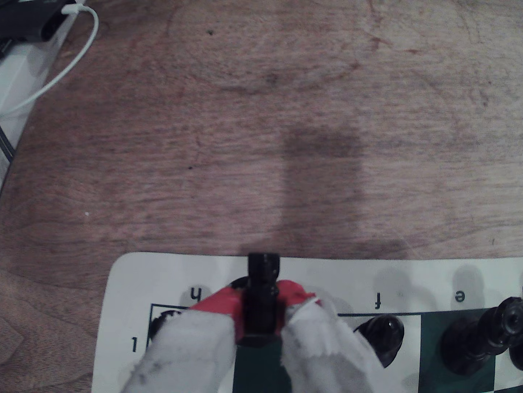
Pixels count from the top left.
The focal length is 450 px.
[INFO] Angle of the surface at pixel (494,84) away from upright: 90°
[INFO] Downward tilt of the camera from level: 63°
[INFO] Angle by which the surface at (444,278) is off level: 1°
